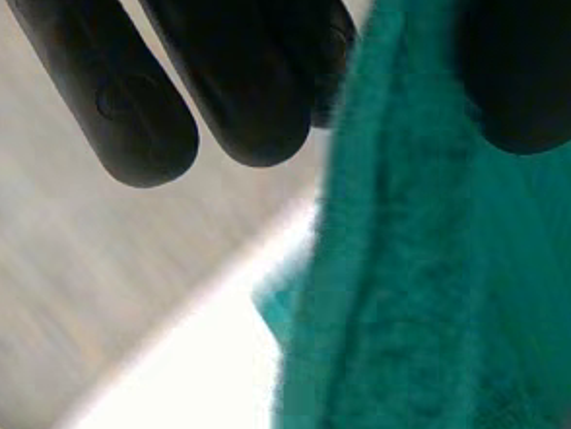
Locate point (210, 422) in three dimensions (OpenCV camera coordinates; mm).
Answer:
(-39, 110, 418)

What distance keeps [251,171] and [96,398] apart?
21.4 cm

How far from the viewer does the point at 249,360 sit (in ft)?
1.45

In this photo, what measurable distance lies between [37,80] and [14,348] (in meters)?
0.21

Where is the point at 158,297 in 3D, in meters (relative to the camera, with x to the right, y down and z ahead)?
(-0.099, 0.065, 0.616)

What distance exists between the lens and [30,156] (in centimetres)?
58.0

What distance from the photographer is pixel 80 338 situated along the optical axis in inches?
24.25

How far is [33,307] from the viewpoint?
60.6 centimetres

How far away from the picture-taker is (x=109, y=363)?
0.62m

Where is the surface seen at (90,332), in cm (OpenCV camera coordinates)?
(-15.1, 9.2, 61.6)

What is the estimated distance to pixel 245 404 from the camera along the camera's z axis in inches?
15.78

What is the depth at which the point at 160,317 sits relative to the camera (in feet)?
2.03

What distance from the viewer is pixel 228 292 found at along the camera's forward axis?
1.889 ft

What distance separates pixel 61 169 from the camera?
58.5 centimetres
